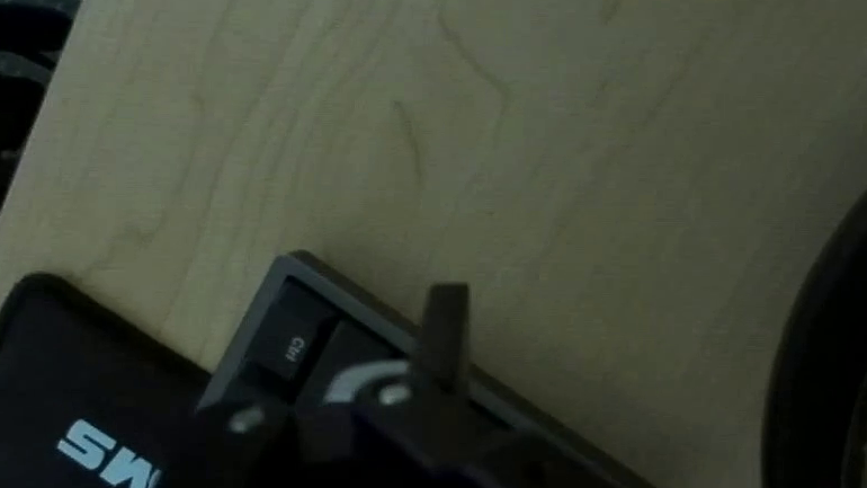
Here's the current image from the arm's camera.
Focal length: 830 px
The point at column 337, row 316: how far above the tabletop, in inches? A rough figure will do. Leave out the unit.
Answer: 1
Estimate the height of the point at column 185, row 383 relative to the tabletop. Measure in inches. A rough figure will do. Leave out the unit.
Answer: 0
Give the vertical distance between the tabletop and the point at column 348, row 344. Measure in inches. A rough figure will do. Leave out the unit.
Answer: 1
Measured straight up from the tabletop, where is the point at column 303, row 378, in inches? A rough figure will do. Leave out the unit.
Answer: 1
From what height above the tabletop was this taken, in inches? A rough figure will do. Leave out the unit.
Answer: 9
